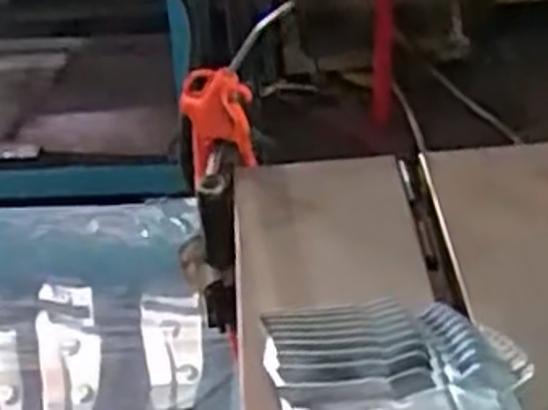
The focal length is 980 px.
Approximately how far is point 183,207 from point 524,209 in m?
1.10

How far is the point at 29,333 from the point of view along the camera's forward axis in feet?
5.55

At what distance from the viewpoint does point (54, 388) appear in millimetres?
1659

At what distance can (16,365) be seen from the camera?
1563 mm

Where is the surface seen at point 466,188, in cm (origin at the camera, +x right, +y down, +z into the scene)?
(17.5, -1.5, 88.3)

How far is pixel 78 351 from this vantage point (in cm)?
164.9

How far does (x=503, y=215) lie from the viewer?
33.50 inches

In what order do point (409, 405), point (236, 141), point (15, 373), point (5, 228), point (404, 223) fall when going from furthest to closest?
point (5, 228) → point (15, 373) → point (236, 141) → point (404, 223) → point (409, 405)

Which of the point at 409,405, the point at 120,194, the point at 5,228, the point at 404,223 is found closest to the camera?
the point at 409,405

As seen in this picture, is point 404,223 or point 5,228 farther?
point 5,228

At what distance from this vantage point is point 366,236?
0.83m

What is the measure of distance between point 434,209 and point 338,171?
0.10 metres

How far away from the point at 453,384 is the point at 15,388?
3.709 ft

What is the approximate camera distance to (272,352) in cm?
68.7

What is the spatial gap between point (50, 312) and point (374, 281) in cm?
100.2

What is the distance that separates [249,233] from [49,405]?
3.119 feet

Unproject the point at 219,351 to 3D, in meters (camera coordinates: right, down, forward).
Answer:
(-0.087, 0.232, 1.577)

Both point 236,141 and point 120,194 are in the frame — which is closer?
point 236,141

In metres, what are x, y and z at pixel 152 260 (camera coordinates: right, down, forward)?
(-0.216, 0.099, 1.765)

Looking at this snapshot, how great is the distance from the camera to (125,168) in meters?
2.34

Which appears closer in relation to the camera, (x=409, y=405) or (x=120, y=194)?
(x=409, y=405)

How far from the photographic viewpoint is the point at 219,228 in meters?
0.94

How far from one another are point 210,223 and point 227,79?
0.14m
